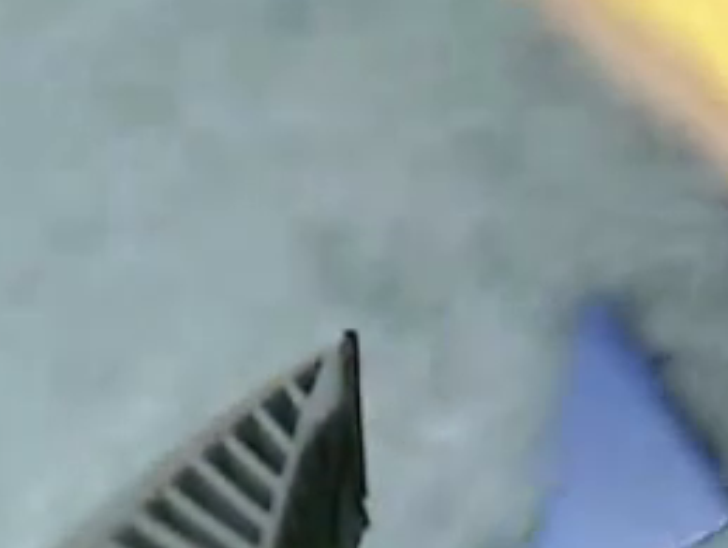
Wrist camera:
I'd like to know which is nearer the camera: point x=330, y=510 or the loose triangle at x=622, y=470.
I'd say point x=330, y=510.
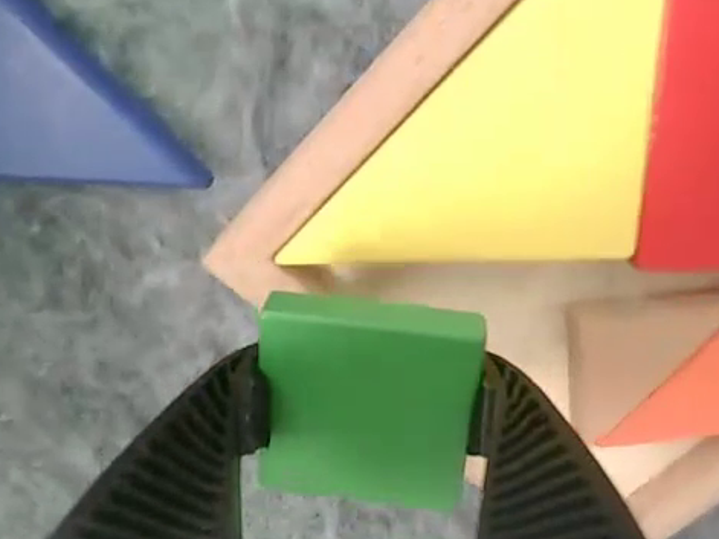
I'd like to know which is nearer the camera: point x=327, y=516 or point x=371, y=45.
I'd say point x=371, y=45.
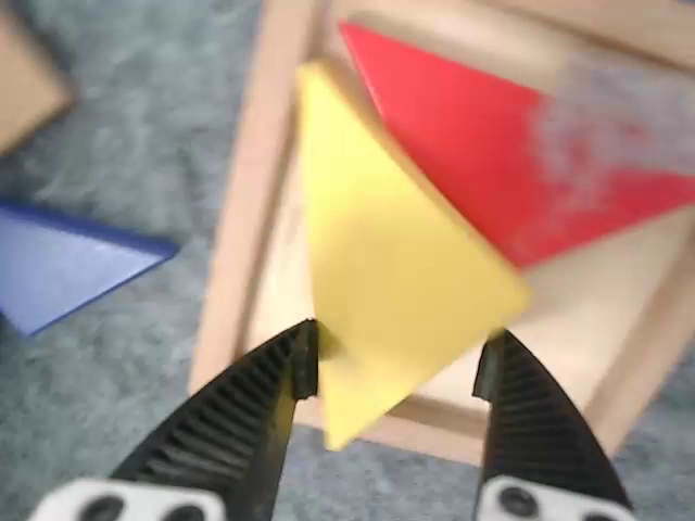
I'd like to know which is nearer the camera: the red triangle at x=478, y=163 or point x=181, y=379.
I'd say the red triangle at x=478, y=163.
